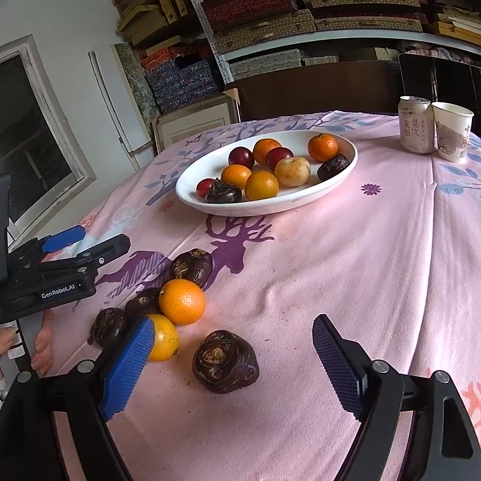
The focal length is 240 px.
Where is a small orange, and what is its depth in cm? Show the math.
Location: (182, 299)
Edges: (158, 301), (205, 301)
Apparent span = 205 - 158 = 47 px
Real span ≈ 3.6 cm
Depth = focal length × real span / apparent span = 240 × 3.6 / 47 = 18.4 cm
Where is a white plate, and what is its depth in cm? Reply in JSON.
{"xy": [210, 165], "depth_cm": 39.0}
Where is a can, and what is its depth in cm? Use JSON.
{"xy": [415, 111], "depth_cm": 23.2}
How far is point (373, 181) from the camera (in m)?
0.254
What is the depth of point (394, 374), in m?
0.062
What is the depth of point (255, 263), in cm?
21.7
